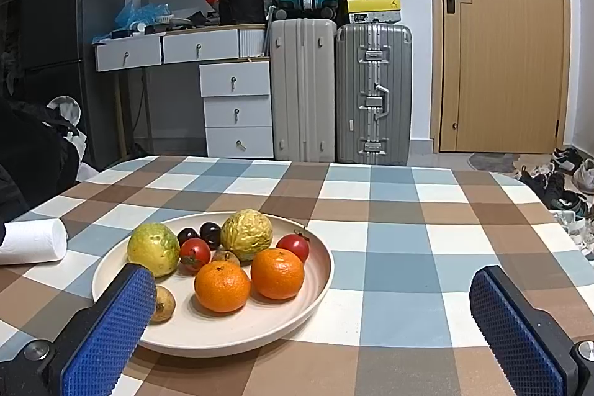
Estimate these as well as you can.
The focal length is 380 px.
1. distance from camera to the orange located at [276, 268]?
about 0.274 m
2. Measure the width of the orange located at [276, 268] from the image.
about 0.040 m
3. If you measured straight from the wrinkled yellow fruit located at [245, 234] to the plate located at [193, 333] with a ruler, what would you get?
about 0.100 m
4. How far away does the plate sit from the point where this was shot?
about 0.243 m
